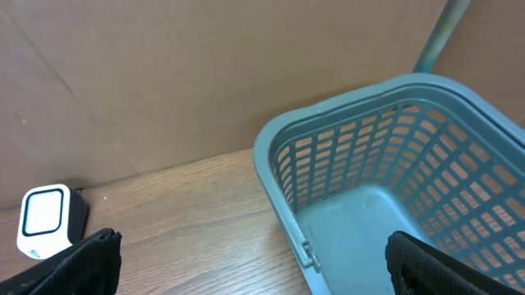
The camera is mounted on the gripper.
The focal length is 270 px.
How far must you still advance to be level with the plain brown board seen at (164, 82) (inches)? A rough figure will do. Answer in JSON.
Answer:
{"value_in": 15}
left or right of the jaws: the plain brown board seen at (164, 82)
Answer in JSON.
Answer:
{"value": "left"}
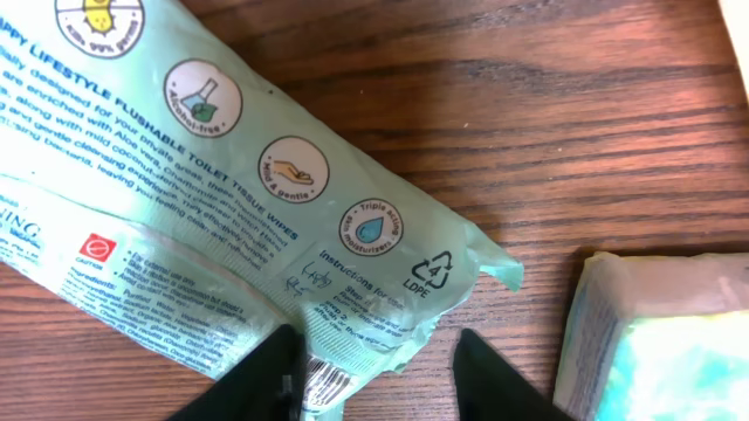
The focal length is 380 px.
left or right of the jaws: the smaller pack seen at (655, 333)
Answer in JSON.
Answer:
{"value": "right"}
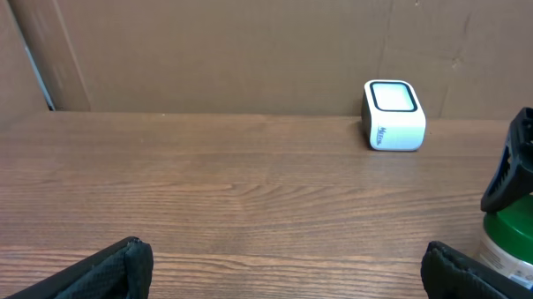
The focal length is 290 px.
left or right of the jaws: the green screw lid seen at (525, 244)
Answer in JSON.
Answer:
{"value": "right"}
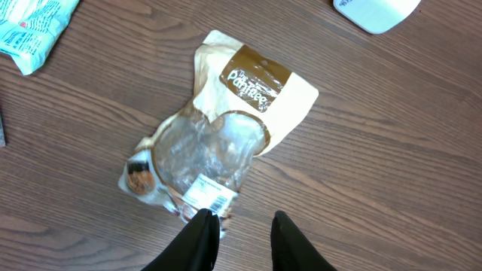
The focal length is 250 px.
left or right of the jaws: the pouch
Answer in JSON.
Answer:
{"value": "left"}
